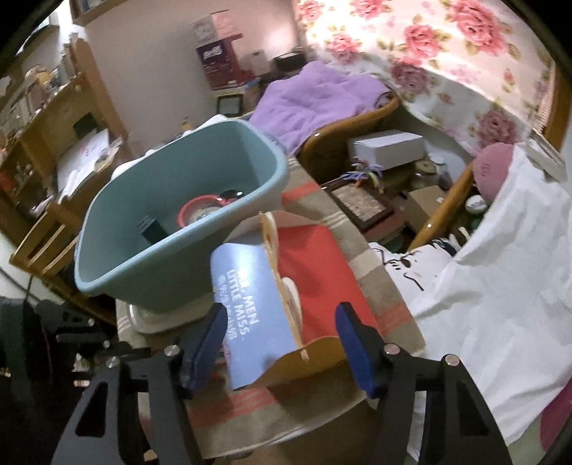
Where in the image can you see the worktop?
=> [390, 315]
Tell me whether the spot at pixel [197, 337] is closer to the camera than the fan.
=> I can't see the fan here.
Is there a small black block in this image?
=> yes
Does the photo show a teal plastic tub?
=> yes
